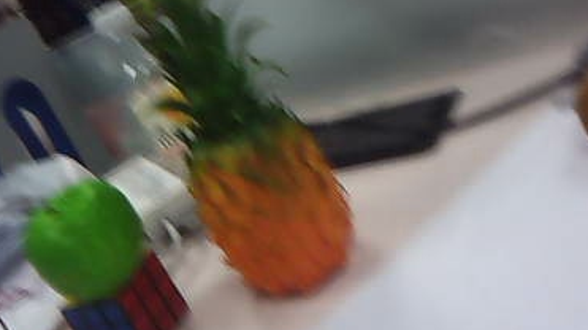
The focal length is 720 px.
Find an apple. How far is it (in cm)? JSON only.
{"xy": [83, 237], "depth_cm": 48.0}
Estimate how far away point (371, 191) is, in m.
0.581
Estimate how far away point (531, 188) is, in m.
0.479
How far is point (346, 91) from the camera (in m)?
0.778
